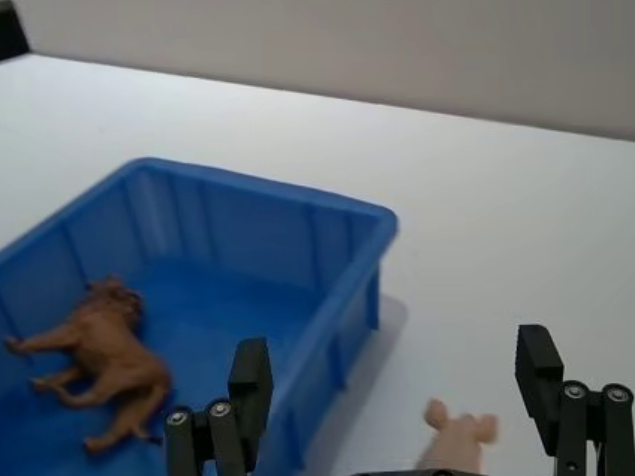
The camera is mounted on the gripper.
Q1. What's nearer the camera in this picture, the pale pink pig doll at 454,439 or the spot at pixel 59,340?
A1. pale pink pig doll at 454,439

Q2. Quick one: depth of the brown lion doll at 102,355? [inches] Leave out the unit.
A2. 12.0

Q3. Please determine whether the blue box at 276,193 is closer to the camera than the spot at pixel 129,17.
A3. Yep.

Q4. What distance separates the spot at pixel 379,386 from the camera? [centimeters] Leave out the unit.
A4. 31.3

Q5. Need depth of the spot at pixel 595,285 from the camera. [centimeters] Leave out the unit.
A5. 36.0

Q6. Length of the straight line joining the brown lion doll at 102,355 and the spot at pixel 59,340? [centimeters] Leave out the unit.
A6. 2.5

